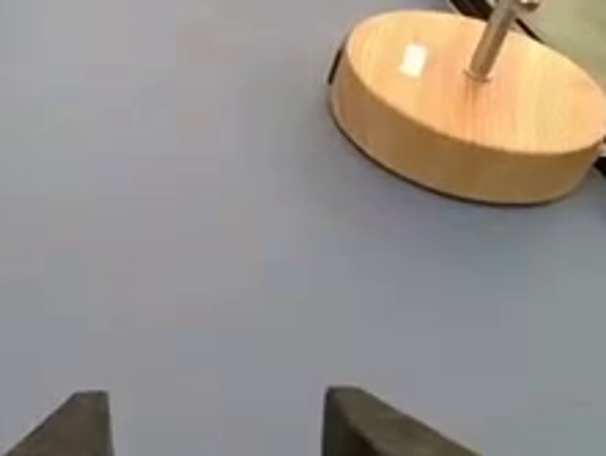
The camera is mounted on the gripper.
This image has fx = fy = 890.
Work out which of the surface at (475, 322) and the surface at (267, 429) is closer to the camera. the surface at (267, 429)
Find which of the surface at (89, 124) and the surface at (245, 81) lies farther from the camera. the surface at (245, 81)
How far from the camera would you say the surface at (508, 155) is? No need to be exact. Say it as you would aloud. forty-five centimetres
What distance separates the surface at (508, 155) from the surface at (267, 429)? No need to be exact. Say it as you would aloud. twenty centimetres
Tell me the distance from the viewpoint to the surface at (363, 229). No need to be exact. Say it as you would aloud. forty-two centimetres
